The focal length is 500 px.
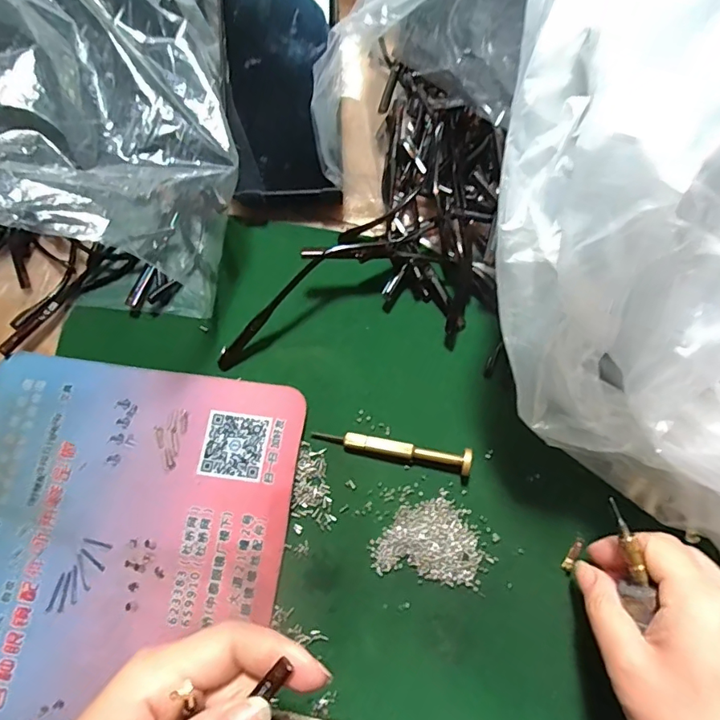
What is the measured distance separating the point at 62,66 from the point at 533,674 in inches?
15.88

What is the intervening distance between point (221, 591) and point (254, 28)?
339 millimetres

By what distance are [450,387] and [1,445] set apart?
0.904ft

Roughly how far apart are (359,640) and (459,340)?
0.183m

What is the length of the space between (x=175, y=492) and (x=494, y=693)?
0.207 m

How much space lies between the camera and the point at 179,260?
332 millimetres

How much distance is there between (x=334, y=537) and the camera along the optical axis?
0.945 feet

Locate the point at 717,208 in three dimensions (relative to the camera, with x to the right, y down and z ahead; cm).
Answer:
(12.6, -5.4, 17.7)

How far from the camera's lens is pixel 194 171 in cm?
27.5

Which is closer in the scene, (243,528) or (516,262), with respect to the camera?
(516,262)

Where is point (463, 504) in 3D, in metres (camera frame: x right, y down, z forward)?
(0.060, 0.084, 0.291)

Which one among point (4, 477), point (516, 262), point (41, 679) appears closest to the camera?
point (516, 262)

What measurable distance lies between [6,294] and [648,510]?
423mm

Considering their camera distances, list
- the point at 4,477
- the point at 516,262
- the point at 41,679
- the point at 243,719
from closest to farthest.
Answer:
the point at 243,719 < the point at 516,262 < the point at 41,679 < the point at 4,477

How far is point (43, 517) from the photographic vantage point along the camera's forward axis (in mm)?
294

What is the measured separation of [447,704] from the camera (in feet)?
0.869

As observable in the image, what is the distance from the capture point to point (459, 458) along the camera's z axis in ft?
0.944

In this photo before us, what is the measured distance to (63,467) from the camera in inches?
11.84

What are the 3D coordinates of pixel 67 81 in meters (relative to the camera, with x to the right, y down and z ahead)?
(-0.151, -0.144, 0.258)

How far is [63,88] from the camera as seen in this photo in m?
0.255

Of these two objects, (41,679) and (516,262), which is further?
(41,679)

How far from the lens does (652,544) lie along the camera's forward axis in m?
0.234
